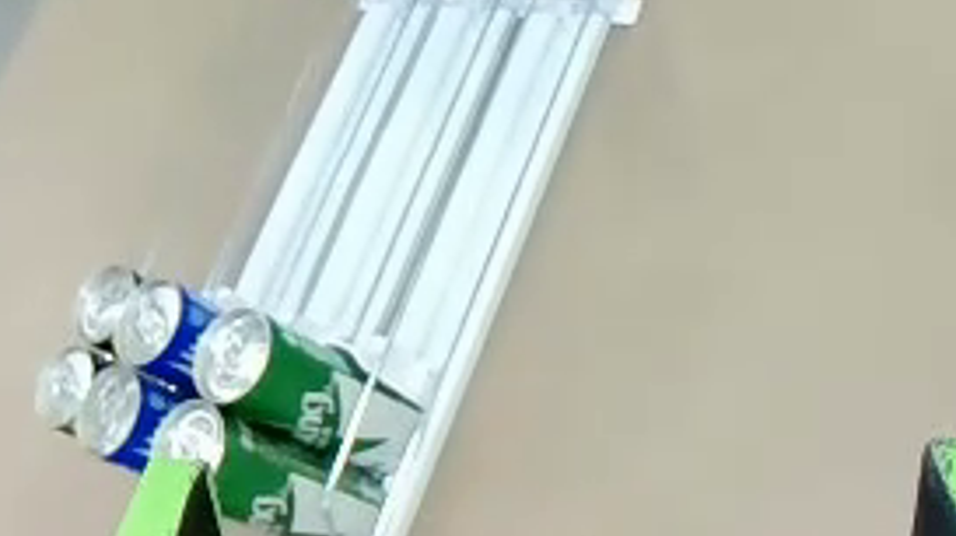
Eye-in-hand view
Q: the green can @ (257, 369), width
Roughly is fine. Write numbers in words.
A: Five centimetres.
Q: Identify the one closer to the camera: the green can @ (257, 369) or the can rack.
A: The green can.
